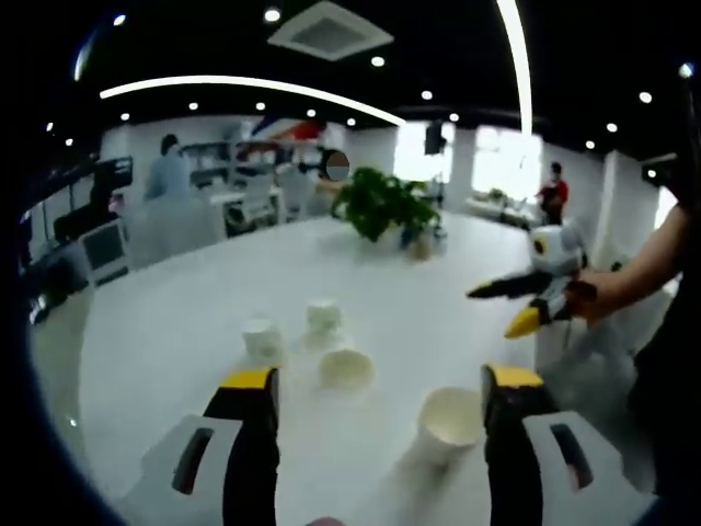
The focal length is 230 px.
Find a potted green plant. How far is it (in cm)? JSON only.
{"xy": [378, 203], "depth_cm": 70.7}
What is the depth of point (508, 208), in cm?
292.6
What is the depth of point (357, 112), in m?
5.378
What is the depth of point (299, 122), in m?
4.810
